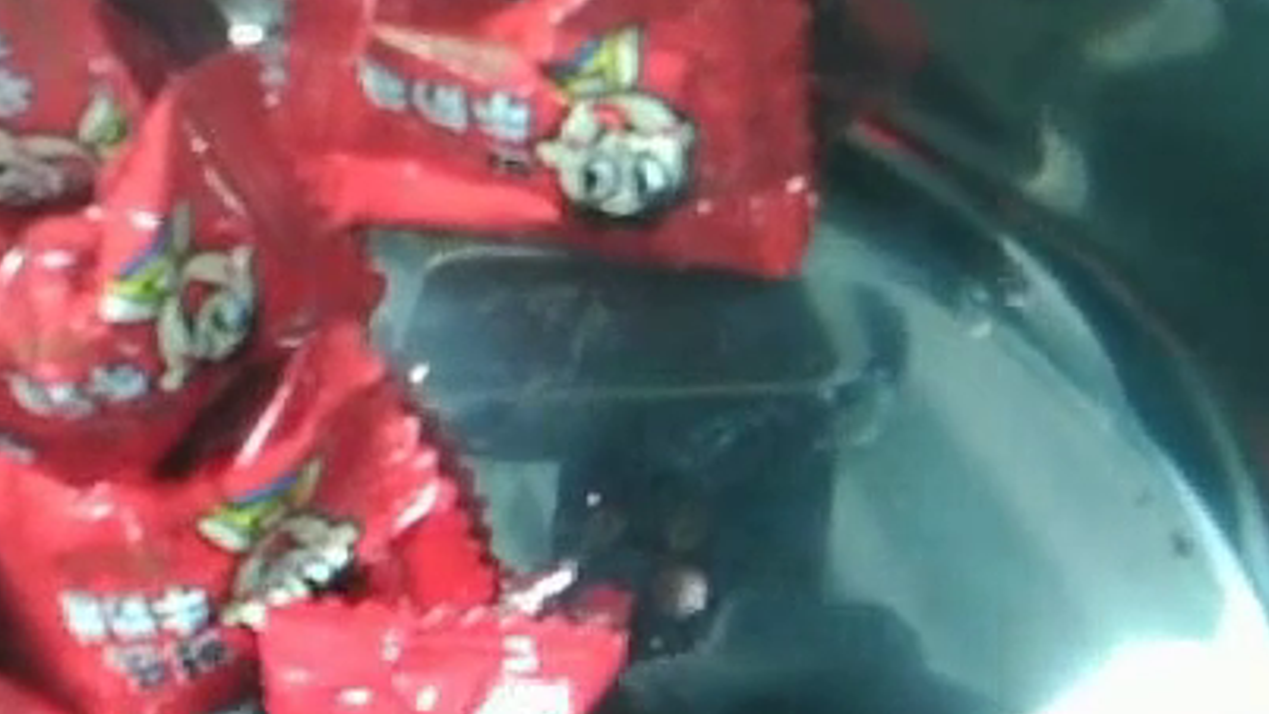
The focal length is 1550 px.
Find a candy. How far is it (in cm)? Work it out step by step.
Location: (613, 112)
Opposite edges: (289, 67), (807, 86)
Size in pixels = √((807 - 289)² + (86 - 67)²) = 518 px
True size ≈ 3.8 cm
Distance from the camera = focal length · true size / size in pixels = 1550 · 3.8 / 518 = 11.4 cm
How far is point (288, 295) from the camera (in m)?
0.118
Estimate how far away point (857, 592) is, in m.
0.125
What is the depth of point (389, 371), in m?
0.128
